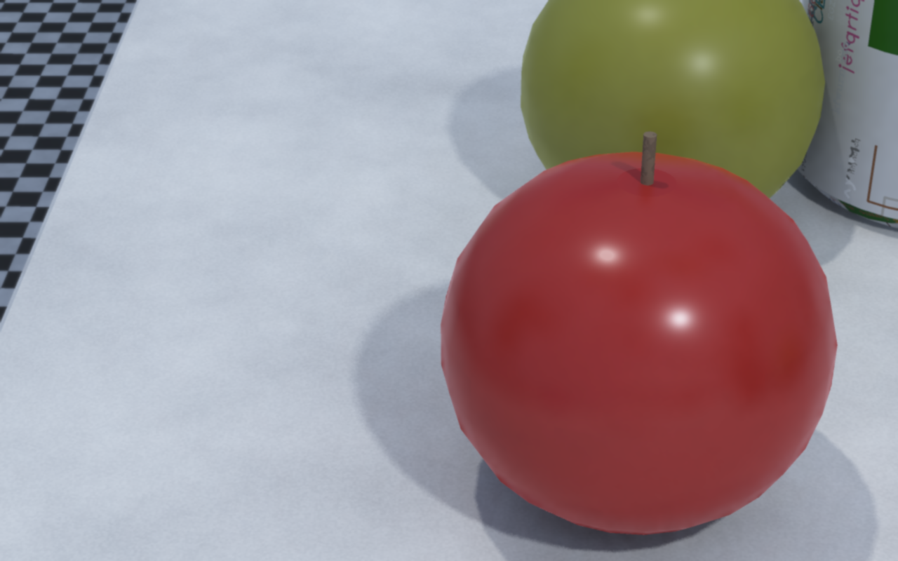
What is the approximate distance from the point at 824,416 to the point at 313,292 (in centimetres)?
13.0

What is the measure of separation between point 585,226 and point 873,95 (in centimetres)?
14.9

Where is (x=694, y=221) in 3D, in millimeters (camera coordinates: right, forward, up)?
(46, 315, 11)

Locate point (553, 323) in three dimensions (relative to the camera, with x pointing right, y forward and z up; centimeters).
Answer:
(1.9, 30.9, -0.8)

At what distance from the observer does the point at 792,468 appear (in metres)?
0.366

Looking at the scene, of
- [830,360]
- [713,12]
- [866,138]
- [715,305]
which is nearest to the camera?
[715,305]

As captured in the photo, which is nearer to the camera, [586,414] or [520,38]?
[586,414]

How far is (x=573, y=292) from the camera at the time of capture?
309 mm

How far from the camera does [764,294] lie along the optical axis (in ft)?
1.021

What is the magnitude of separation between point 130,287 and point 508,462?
143mm

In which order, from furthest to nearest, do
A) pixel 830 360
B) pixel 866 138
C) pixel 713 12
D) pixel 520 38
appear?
pixel 520 38 > pixel 866 138 > pixel 713 12 > pixel 830 360

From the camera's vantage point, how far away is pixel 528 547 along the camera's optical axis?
1.131 ft

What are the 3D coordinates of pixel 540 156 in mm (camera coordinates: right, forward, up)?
(24, 440, 32)

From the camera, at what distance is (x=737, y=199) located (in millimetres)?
324

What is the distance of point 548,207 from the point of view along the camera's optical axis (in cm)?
32.3

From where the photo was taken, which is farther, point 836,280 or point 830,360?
point 836,280

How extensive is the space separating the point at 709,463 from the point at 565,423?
0.091ft

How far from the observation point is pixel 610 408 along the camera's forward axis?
0.306 meters

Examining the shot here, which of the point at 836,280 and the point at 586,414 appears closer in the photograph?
the point at 586,414

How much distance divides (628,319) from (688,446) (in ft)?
0.086

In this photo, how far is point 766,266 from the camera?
0.314 m

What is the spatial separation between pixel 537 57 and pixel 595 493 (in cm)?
14.7

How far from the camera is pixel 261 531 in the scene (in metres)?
0.349
